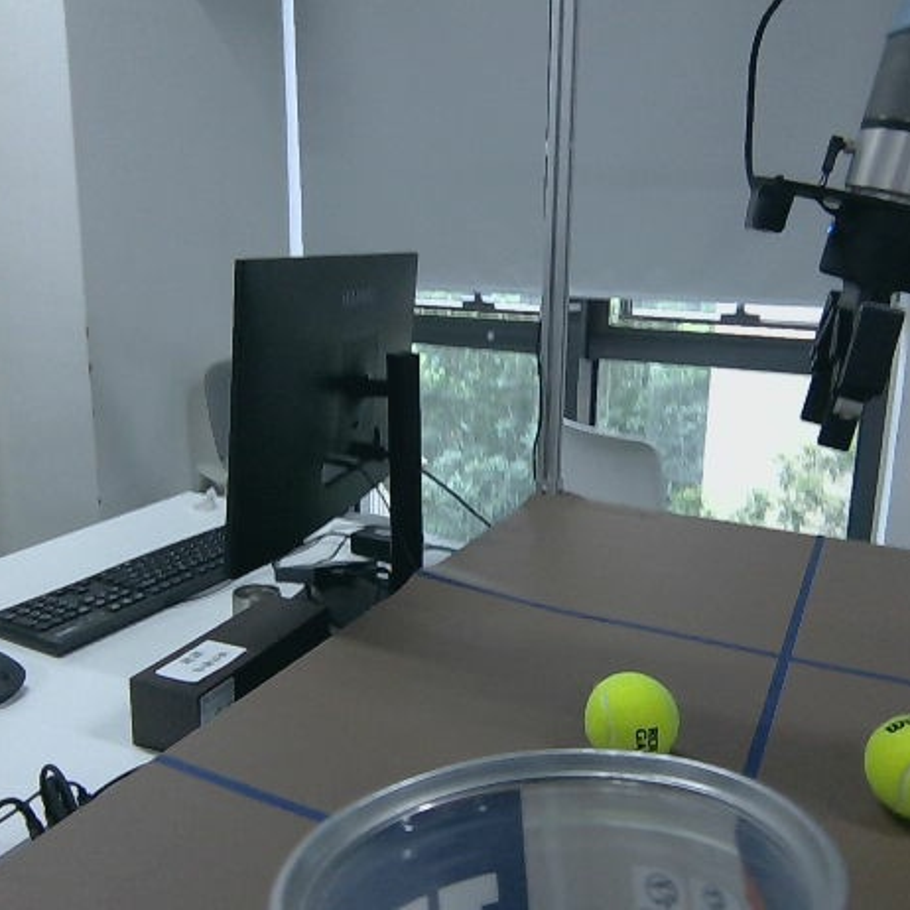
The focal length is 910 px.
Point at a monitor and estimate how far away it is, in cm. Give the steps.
Position in the image: (318, 320)
Endpoints: (319, 257), (323, 525)
Apparent size = sqrt((323 - 319)**2 + (525 - 257)**2) = 268 px
True size ~ 31.4 cm
Distance = focal length * true size / apparent size = 910 * 31.4 / 268 = 106.6 cm
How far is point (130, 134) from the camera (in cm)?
214.3
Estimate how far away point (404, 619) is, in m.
0.91
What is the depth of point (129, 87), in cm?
212.3
